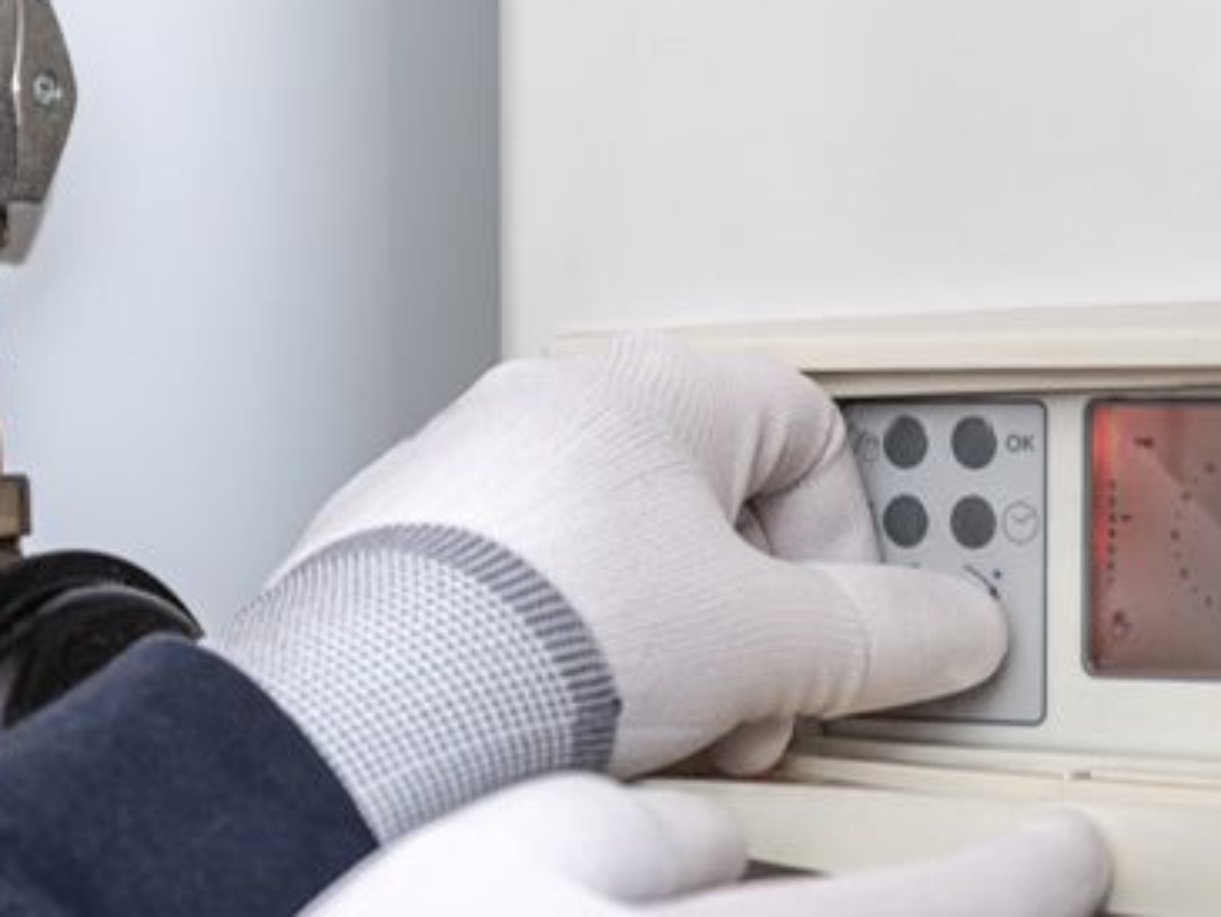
required jaw opening for the ribbed glove cuff seen at x=426, y=671 (inches): 2.8
the ribbed glove cuff seen at x=426, y=671 depth value (inches): 25.2
